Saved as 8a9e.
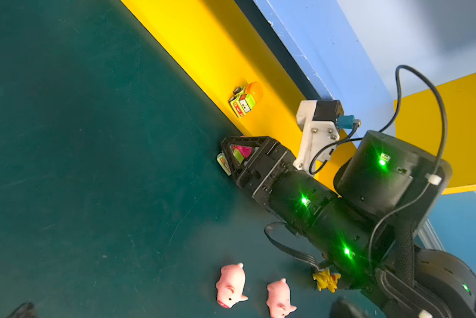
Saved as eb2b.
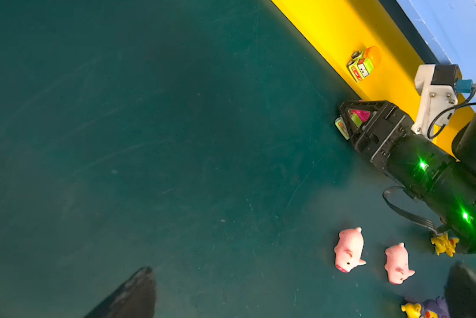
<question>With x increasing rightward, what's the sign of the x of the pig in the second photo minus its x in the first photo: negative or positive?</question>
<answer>positive</answer>
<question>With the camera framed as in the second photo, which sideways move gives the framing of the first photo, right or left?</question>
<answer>right</answer>
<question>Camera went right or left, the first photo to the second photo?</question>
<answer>left</answer>
